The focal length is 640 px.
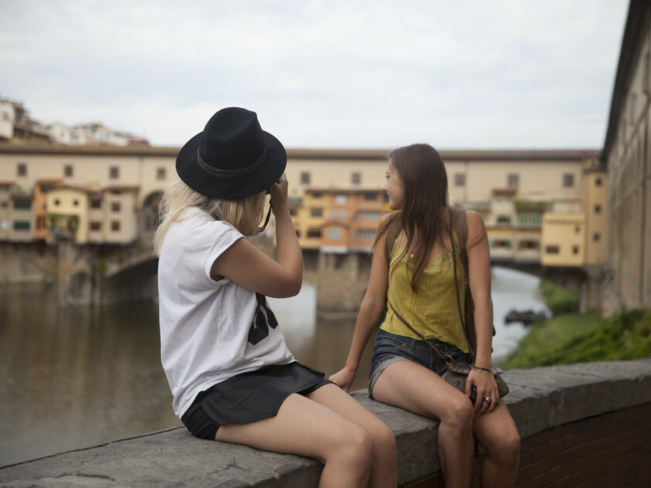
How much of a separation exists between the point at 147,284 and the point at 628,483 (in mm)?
36128

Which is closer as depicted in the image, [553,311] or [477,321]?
[477,321]

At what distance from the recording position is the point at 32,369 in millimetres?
19702

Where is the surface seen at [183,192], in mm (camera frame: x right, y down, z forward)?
(-400, -145, 1805)

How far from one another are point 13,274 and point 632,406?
4188 cm

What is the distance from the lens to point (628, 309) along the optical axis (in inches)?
567

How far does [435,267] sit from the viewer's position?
84.8 inches

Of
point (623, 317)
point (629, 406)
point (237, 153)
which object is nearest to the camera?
point (237, 153)

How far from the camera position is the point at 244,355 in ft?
5.63

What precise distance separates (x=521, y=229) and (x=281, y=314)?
1188cm

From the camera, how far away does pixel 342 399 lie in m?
1.74

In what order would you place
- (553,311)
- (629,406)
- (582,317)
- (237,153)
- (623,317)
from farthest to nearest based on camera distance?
1. (553,311)
2. (582,317)
3. (623,317)
4. (629,406)
5. (237,153)

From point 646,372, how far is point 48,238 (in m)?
33.3

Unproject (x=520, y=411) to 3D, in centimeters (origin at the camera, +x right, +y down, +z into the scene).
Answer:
(72, 62, 234)

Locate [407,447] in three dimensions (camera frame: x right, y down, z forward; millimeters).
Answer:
(245, 606, 1900)

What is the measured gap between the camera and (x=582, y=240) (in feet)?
89.2

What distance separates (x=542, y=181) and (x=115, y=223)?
21020mm

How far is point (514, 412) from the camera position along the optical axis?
2.31 meters

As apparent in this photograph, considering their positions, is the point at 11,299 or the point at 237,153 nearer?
the point at 237,153

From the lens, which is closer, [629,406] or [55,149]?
[629,406]

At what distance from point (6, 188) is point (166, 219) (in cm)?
3642

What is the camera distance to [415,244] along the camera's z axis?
2.18 metres

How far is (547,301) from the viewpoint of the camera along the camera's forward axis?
119 ft
